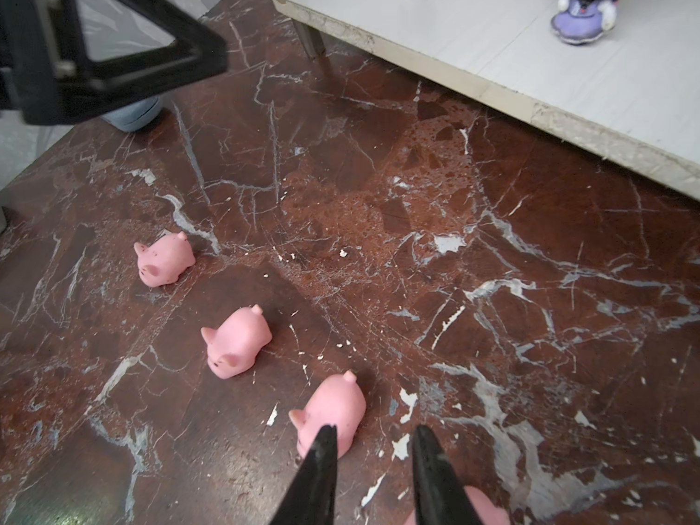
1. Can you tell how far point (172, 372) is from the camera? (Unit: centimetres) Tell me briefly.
The camera sees point (172, 372) at a depth of 24.2 centimetres.
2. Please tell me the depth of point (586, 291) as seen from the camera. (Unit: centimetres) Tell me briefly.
Seen from the camera, point (586, 291) lies at a depth of 17.6 centimetres.
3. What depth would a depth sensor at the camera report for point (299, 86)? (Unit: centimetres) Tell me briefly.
The z-distance from the camera to point (299, 86) is 35.4 centimetres.
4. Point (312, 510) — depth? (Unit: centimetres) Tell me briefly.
From where the picture was taken, point (312, 510) is about 6.4 centimetres away.
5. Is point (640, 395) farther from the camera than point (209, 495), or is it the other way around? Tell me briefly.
From the camera's viewpoint, the farther of point (640, 395) and point (209, 495) is point (209, 495).
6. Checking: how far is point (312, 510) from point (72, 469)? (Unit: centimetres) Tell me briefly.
The 3D distance between point (312, 510) and point (72, 469) comes to 26.8 centimetres.
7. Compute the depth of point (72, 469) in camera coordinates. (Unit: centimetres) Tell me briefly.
The range from the camera to point (72, 469) is 23.4 centimetres.
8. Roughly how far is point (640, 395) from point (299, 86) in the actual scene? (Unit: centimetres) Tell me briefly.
Point (640, 395) and point (299, 86) sit about 37.9 centimetres from each other.
